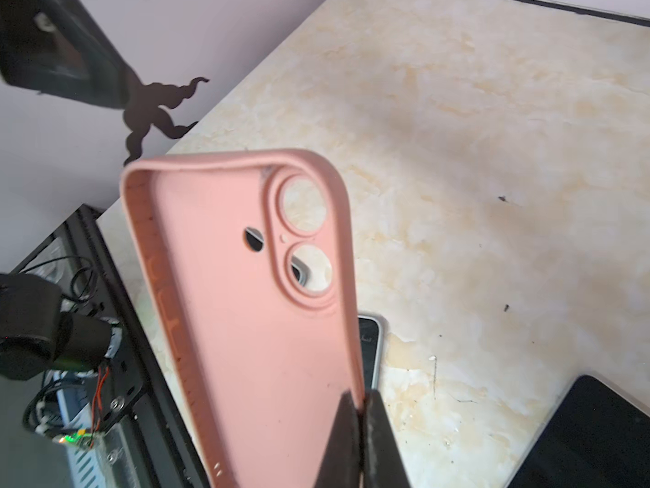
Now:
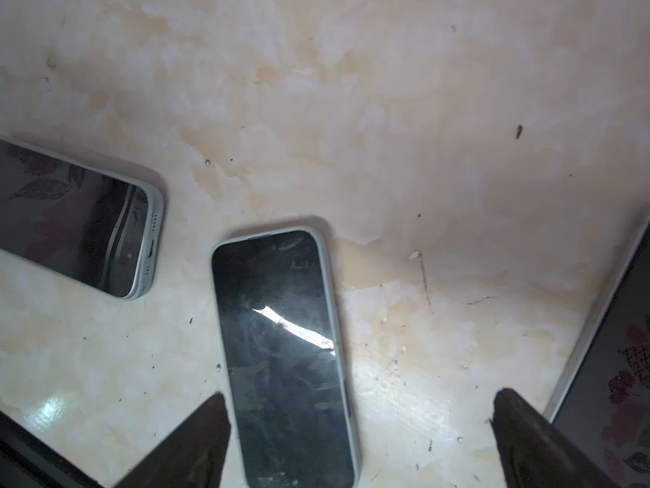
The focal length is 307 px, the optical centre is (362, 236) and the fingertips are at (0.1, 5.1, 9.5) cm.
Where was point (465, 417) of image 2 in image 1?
[440, 483]
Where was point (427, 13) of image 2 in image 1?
[468, 234]
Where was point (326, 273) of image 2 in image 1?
[379, 350]
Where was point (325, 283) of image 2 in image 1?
[377, 356]
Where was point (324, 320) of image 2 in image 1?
[369, 379]
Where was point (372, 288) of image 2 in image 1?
[402, 370]
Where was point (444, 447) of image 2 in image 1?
out of view
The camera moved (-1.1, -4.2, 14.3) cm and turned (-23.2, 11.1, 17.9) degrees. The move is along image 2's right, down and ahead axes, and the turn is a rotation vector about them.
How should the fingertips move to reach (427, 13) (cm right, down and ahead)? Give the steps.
In image 1: (468, 234)
Lens distortion: small, but non-square pixels can throw off triangulation
Depth by eye ≈ 17.4 cm
Right of the camera ≈ 3.7 cm
Down from the camera ≈ -11.8 cm
From the fingertips = (right, down, depth) - fingertips = (3.7, -11.8, 17.4) - (0.1, 5.1, 9.5) = (3.6, -16.9, 7.9) cm
Between the fingers? no
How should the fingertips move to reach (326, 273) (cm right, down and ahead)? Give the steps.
In image 1: (379, 350)
Lens distortion: small, but non-square pixels can throw off triangulation
Depth by eye ≈ 17.9 cm
Right of the camera ≈ -2.1 cm
Down from the camera ≈ 2.0 cm
From the fingertips = (right, down, depth) - fingertips = (-2.1, 2.0, 17.9) - (0.1, 5.1, 9.5) = (-2.2, -3.1, 8.4) cm
Between the fingers? no
